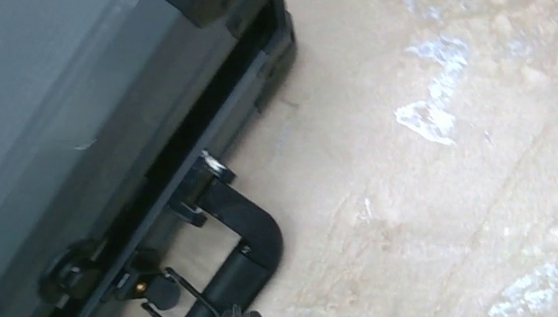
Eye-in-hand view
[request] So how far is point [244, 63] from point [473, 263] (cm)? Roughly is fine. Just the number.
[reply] 16
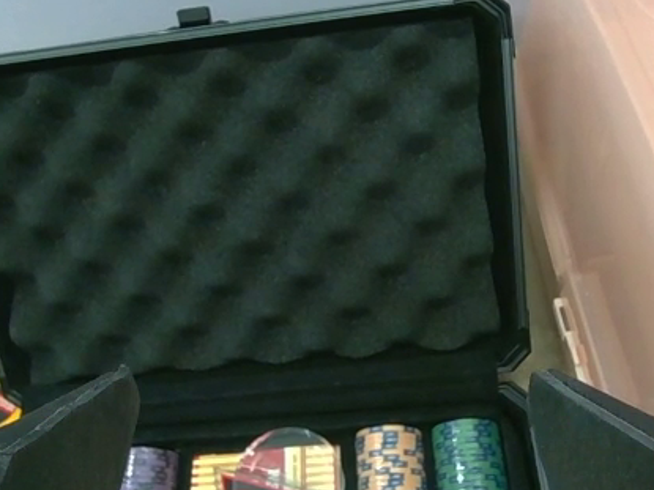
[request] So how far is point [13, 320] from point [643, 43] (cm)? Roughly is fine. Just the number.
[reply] 38
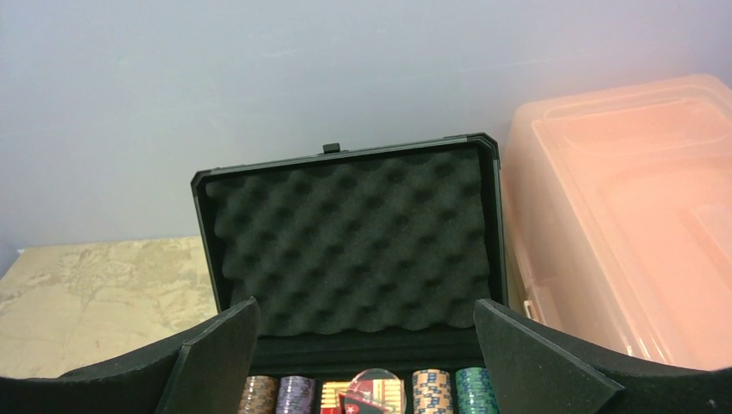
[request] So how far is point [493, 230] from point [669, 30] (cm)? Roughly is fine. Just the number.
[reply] 25
